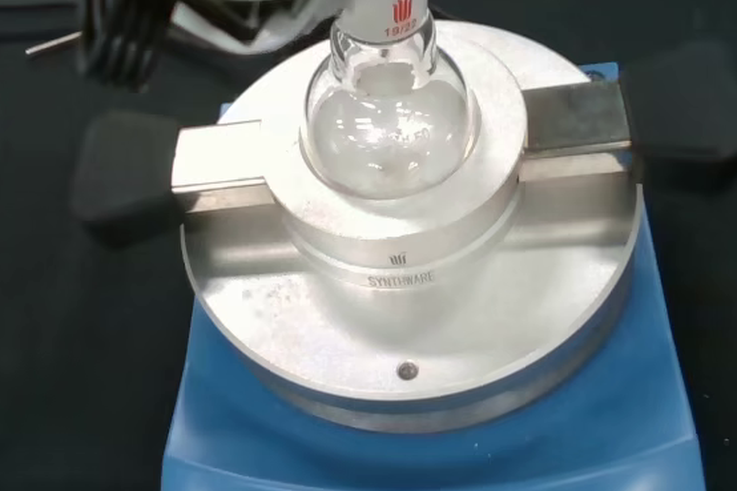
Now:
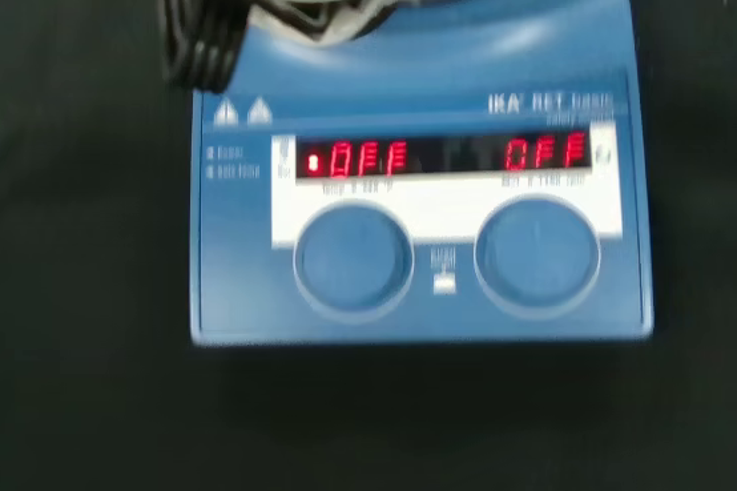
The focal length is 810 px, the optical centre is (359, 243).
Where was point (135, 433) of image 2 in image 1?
out of view
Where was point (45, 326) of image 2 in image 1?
out of view
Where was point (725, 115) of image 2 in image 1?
out of view
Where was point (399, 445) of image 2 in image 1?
out of view
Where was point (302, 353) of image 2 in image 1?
out of view
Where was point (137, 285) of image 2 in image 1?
out of view
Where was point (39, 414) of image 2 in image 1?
out of view
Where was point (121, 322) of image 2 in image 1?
out of view
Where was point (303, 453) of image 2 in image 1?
out of view
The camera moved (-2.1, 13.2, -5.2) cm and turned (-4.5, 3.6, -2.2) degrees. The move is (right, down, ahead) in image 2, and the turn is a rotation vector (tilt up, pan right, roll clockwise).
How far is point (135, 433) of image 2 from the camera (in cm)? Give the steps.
Same point in image 1: out of view, so can't triangulate
Depth ≈ 29.4 cm
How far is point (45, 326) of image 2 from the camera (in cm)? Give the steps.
Same point in image 1: out of view, so can't triangulate
Depth ≈ 31.4 cm
